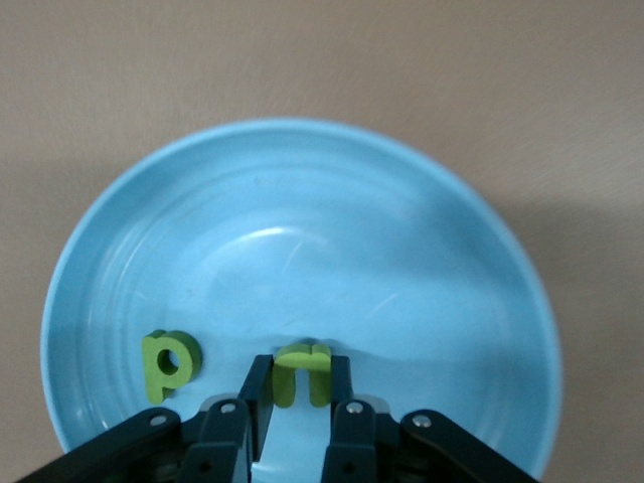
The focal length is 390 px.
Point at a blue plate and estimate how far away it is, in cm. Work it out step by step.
Pixel: (483, 262)
Opposite edges: (53, 278), (547, 304)
Size in pixels = √((547 - 53)² + (304 - 278)²) = 495 px
Actual size ≈ 18.3 cm
Distance from the camera = focal length × actual size / size in pixels = 390 × 18.3 / 495 = 14.4 cm
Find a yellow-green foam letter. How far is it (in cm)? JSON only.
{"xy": [169, 365], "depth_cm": 17.3}
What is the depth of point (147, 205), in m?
0.15
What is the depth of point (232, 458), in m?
0.09
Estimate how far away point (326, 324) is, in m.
0.17
